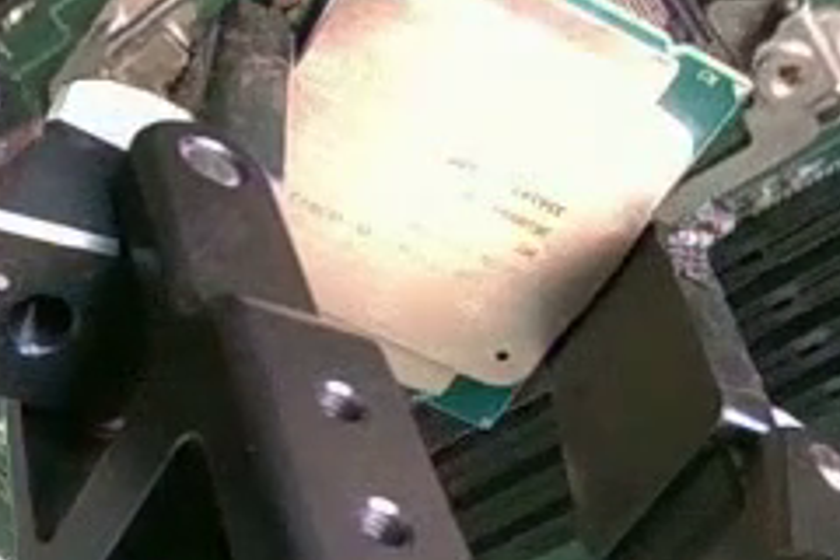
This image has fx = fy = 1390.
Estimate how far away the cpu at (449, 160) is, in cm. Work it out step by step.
True size ~ 4.1 cm
Endpoints: (291, 73), (622, 256)
Size in pixels = sqrt((622 - 291)**2 + (256 - 73)**2) = 378 px
Distance = focal length * true size / size in pixels = 1390 * 4.1 / 378 = 15.1 cm
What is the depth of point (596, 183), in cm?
14.5
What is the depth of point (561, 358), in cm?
15.4
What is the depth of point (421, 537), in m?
0.08
